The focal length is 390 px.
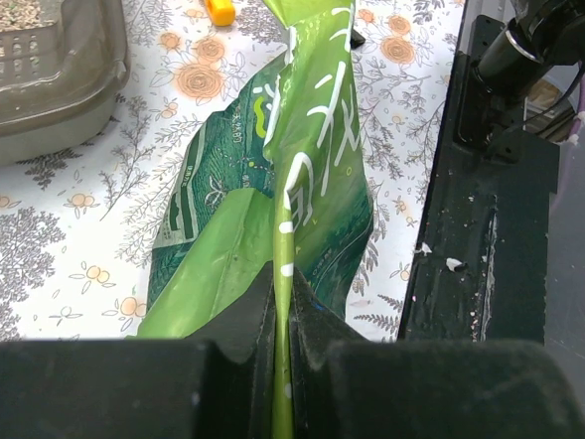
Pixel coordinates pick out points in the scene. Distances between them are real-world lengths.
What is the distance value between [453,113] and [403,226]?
15.3 centimetres

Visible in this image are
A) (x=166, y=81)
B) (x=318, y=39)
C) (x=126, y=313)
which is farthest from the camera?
(x=166, y=81)

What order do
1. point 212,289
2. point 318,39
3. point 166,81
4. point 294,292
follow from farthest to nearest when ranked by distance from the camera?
point 166,81, point 318,39, point 212,289, point 294,292

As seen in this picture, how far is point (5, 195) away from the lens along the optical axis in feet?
0.949

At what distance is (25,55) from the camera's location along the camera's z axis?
252mm

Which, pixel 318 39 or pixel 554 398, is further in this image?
pixel 318 39

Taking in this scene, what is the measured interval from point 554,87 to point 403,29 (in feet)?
0.622

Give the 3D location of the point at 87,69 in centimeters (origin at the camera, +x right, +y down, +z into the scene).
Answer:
(-13.7, -10.0, 25.7)

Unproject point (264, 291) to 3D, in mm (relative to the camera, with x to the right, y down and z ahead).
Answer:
(-8, 21, 111)

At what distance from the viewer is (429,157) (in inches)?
14.91

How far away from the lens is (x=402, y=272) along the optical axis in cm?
32.4

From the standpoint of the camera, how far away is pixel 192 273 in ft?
0.512

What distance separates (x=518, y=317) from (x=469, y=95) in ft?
0.755

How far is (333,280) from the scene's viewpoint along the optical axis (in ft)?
0.658

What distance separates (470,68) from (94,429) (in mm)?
487

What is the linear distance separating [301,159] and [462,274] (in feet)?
0.850

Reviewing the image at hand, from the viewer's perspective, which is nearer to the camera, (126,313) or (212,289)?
(212,289)

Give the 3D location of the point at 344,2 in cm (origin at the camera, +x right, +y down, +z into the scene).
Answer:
(2.4, -10.0, 18.1)

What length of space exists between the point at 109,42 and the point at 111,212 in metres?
0.123

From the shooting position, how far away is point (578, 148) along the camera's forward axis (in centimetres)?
42.2

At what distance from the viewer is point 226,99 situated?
36.1 cm

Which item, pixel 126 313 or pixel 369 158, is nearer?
pixel 126 313

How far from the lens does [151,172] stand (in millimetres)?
319
